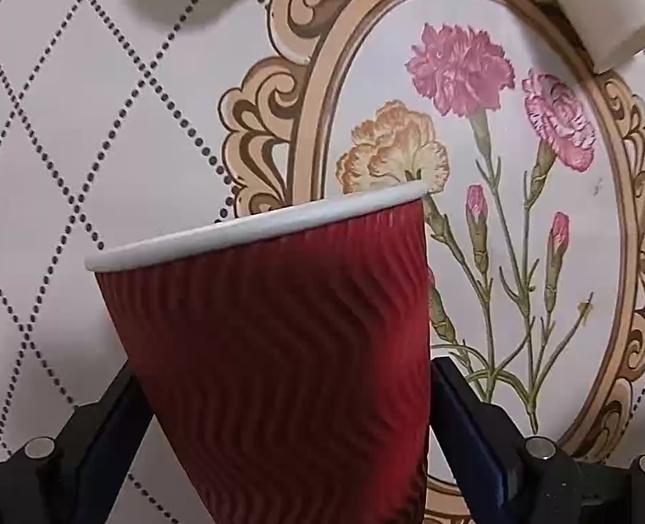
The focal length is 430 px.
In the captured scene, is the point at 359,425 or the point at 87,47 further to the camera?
the point at 87,47

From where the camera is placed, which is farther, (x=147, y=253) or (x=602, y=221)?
(x=602, y=221)

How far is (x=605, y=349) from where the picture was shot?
6.80 inches

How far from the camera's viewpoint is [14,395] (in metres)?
0.155

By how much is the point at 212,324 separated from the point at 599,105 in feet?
0.669

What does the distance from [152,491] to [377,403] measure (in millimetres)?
139

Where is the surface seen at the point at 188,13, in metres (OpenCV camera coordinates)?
(-0.056, -0.107, 0.154)

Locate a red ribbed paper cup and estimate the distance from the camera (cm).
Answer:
[278, 387], 7.4 cm

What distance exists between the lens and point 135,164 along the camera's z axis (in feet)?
0.509

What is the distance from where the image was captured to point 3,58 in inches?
5.81

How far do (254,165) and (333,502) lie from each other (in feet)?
0.397

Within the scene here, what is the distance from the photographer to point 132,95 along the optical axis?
0.154 m

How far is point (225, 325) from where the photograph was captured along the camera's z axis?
7.1 cm

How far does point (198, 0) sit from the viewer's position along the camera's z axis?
0.154 metres

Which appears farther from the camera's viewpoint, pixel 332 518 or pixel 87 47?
pixel 87 47

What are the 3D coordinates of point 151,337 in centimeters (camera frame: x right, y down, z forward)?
(-3.2, 1.5, 7.6)

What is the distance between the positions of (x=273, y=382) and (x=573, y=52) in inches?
8.07

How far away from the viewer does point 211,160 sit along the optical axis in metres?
0.158
